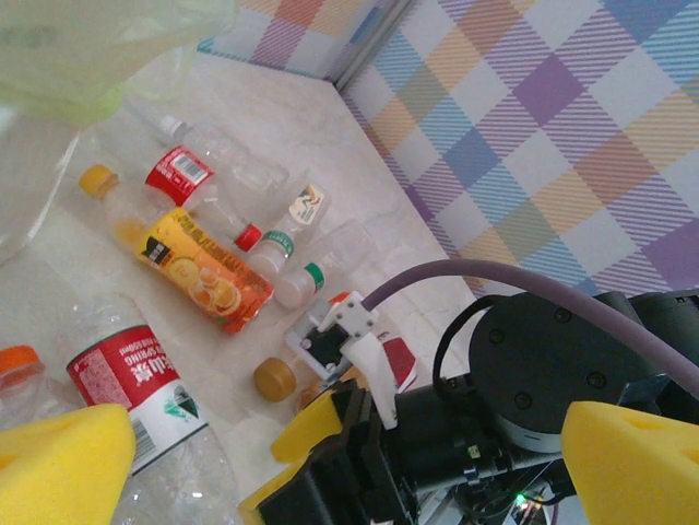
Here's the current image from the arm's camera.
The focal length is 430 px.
Operator: Considering only the image's vertical axis, to reach the loose brown cap @ (275, 380), which way does the orange-juice bottle @ (202, 268) need to move?
Robot: down
Operator: Along the camera's axes, how far is it from the orange-juice bottle @ (202, 268) to the red-labelled bottle @ (180, 175) in each of left/right, up/down and forward/back? Answer in centimetres.
Robot: 3.7 cm to the left, 9.4 cm up, 4.4 cm forward
Operator: Is the loose brown cap @ (275, 380) located right or left of the gripper in the camera view?
Robot: left
